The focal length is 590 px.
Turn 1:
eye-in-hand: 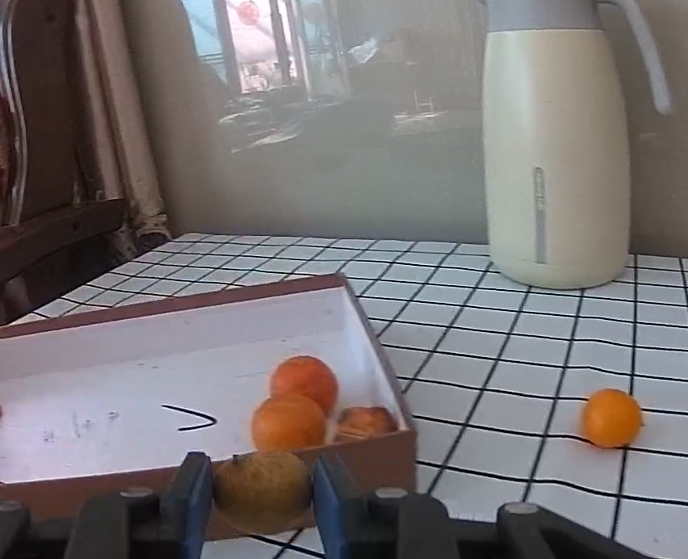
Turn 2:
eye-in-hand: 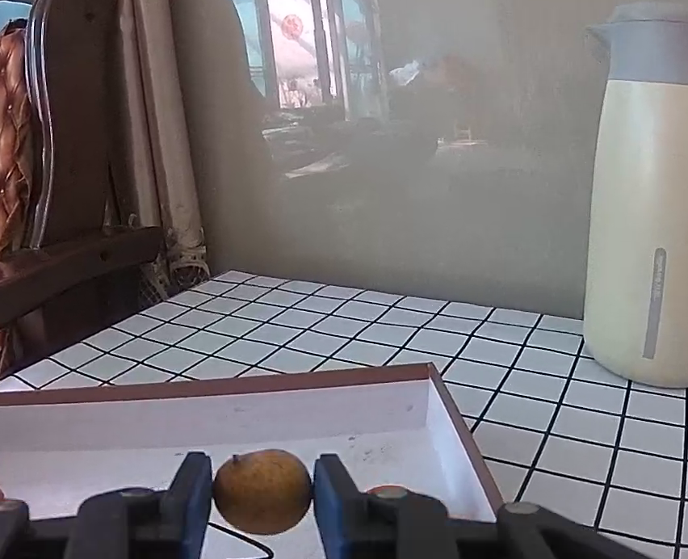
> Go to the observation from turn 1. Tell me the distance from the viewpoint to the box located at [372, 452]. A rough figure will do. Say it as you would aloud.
Ten inches
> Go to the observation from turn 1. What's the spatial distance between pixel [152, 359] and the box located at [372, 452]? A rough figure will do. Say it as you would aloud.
Ten inches
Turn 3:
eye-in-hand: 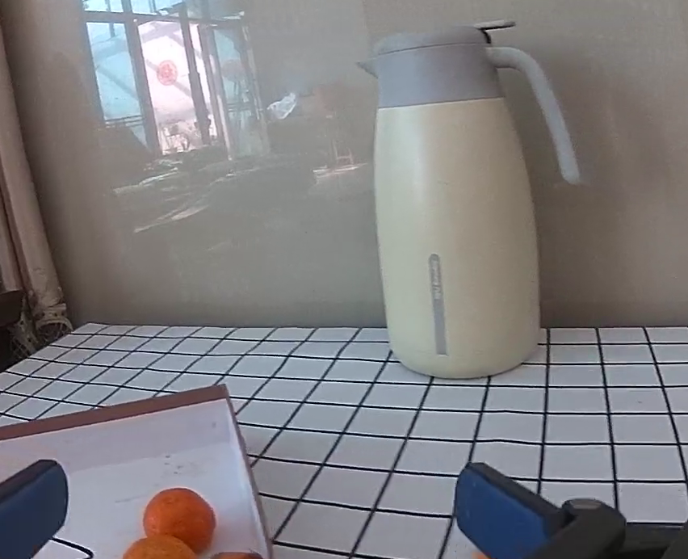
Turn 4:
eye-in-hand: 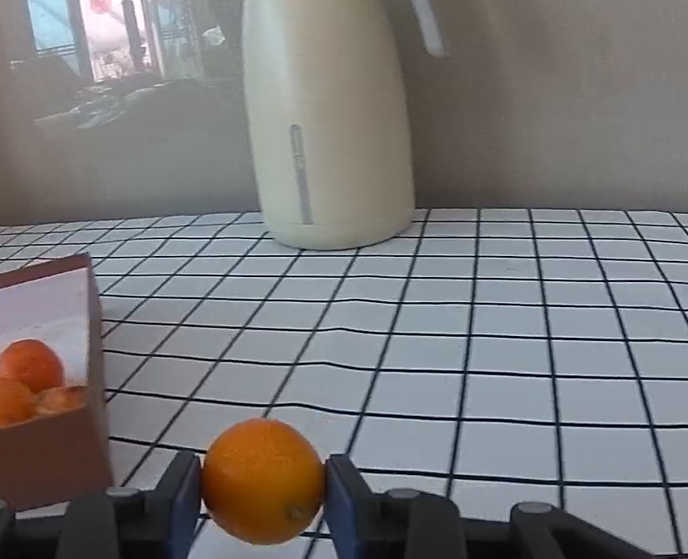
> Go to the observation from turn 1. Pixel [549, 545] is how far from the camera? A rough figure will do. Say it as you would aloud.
Three inches
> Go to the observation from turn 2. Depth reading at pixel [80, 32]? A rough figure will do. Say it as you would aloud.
Twenty-five inches
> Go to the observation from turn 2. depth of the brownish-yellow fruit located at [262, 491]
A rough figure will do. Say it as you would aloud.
Five inches
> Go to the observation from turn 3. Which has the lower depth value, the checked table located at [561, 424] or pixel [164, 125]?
The checked table located at [561, 424]
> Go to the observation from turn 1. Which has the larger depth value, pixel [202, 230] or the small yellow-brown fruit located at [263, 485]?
Pixel [202, 230]
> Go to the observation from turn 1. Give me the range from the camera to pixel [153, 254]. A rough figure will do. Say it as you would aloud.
Twenty-nine inches
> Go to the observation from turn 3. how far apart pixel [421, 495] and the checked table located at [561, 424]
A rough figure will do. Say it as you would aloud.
Five inches
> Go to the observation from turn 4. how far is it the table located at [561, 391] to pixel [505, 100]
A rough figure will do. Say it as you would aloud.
Thirteen inches
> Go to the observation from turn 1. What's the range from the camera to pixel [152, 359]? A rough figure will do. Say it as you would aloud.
Seventeen inches
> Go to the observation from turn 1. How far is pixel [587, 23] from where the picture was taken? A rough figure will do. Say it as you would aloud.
Seventeen inches
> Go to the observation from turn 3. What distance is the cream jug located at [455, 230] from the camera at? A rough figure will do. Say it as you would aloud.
Seventeen inches
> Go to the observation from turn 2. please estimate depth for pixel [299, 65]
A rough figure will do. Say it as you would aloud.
Twenty-five inches
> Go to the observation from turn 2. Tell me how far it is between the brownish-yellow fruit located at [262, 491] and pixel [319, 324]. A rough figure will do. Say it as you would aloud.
Seventeen inches
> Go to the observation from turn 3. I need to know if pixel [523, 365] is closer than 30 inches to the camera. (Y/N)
Y
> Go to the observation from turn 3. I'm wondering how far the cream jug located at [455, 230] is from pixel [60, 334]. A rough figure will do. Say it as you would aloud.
Twenty-three inches
